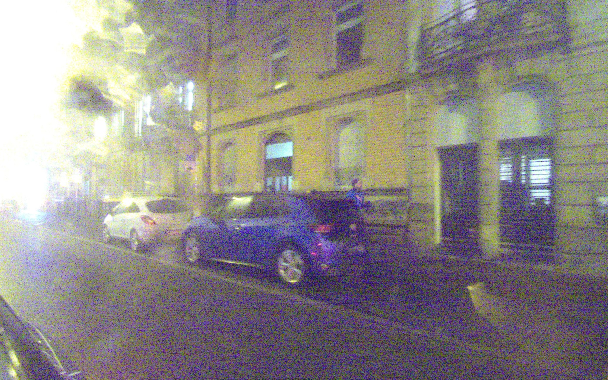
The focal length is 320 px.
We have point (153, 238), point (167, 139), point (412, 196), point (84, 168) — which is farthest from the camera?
point (84, 168)

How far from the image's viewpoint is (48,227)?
55.5 feet

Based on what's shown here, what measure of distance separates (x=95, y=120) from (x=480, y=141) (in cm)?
2615

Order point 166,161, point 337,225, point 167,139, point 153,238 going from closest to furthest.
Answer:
point 337,225, point 153,238, point 167,139, point 166,161

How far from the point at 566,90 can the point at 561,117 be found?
473mm

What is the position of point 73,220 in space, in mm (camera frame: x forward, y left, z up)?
(21996, 15702, -2121)

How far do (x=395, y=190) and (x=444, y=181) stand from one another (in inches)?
47.7

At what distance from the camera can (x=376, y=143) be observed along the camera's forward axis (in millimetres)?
8279

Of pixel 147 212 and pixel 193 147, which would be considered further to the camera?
pixel 193 147

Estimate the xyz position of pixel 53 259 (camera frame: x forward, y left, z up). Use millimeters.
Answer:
(7810, 6090, -1706)

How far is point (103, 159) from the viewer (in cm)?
2242

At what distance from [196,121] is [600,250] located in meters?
13.6

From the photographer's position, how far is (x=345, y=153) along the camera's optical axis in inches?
360

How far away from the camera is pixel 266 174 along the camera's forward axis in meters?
11.3

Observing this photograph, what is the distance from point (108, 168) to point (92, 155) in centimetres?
360

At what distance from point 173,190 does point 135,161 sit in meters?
5.11

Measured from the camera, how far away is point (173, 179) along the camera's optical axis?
603 inches

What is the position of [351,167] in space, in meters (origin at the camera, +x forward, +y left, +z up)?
(9.03, -1.49, 0.59)

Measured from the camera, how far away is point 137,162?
730 inches

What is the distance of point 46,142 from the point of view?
34.7m

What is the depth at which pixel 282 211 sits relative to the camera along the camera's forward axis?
528 centimetres

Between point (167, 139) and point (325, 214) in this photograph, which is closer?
point (325, 214)

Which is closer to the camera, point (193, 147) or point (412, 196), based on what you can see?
point (412, 196)
